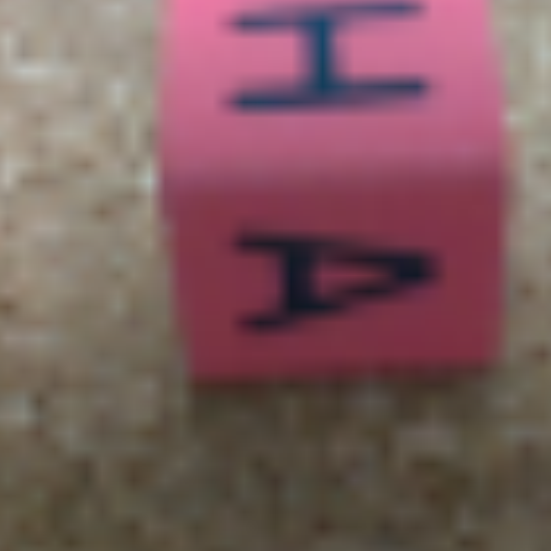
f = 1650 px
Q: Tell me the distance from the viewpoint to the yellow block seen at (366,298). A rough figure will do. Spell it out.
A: no yellow block in this image
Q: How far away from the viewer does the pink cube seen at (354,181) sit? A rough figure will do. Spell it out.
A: sixteen centimetres
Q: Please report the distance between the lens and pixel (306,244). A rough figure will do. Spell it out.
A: seventeen centimetres
